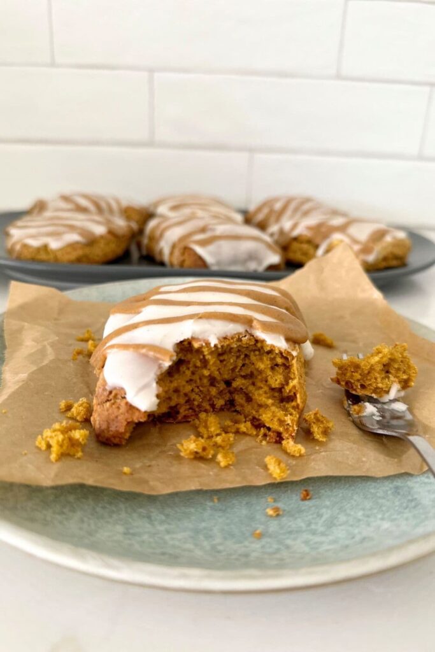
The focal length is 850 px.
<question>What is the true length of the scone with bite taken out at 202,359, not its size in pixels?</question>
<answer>8.5 cm.</answer>
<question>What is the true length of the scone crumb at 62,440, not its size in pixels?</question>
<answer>1.8 cm.</answer>
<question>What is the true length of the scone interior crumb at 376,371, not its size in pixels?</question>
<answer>3.4 cm.</answer>
